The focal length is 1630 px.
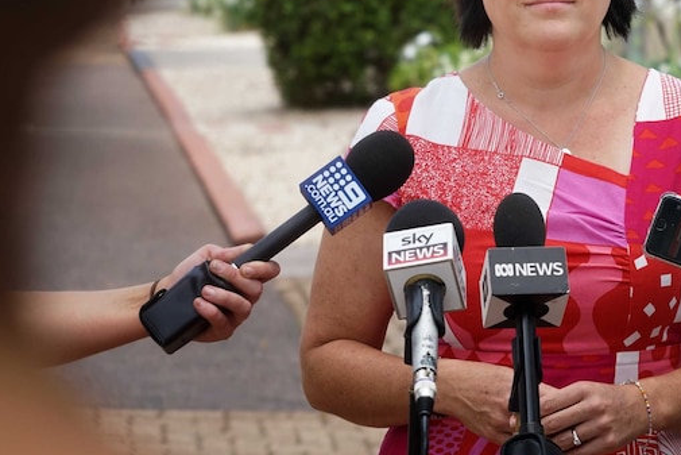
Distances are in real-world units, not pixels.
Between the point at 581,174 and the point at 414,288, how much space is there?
2.83 ft

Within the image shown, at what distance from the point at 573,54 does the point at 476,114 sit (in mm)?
207

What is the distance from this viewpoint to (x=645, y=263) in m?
2.74

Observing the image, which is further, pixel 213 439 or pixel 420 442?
pixel 213 439

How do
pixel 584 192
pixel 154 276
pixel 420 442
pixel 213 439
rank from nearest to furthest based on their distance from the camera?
pixel 420 442
pixel 584 192
pixel 213 439
pixel 154 276

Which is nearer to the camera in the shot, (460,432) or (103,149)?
(460,432)

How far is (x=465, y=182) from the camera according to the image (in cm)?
281

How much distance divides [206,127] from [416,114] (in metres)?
14.9

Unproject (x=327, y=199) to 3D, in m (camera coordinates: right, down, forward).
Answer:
(-0.02, -0.04, 2.20)

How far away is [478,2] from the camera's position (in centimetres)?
315

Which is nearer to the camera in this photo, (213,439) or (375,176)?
(375,176)

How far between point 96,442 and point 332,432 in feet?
20.0

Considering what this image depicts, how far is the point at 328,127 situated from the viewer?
673 inches

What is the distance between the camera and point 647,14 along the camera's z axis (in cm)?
1253

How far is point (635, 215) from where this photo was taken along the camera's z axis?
2755 mm

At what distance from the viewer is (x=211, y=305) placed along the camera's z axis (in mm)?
2161

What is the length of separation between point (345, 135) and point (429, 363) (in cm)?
1447

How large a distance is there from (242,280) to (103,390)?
103 centimetres

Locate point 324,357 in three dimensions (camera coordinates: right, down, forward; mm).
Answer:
(-29, 231, 2914)

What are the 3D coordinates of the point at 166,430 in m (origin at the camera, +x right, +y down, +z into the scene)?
(-0.75, 0.87, 7.05)

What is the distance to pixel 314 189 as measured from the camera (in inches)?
87.0

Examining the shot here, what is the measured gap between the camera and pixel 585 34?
9.48 ft

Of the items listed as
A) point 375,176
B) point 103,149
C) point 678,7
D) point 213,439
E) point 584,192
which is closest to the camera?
point 375,176
